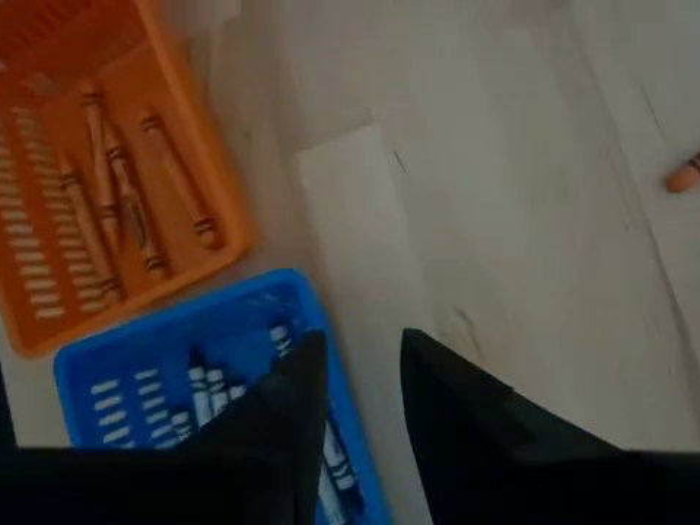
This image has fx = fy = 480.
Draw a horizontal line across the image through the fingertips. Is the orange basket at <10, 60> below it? no
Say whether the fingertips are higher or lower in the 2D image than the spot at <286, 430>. higher
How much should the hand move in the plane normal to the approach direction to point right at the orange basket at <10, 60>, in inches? left by 6.4 in, up by 2.7 in
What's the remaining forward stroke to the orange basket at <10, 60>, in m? 0.156 m
